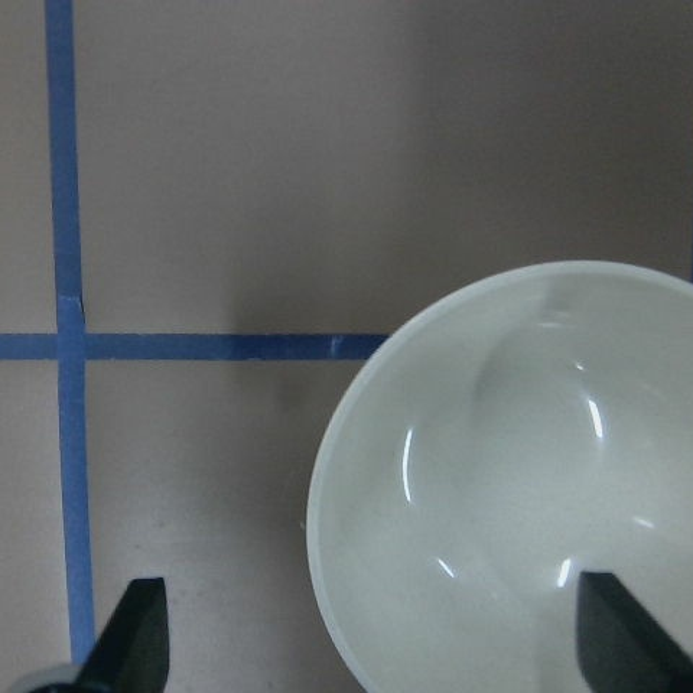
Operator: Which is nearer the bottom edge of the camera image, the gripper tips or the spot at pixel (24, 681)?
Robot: The spot at pixel (24, 681).
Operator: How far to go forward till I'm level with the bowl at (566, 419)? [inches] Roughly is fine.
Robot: About 4 inches.
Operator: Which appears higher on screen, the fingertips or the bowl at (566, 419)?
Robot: The bowl at (566, 419).
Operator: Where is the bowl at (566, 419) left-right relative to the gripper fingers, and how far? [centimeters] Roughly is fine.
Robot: 8 centimeters to the right.
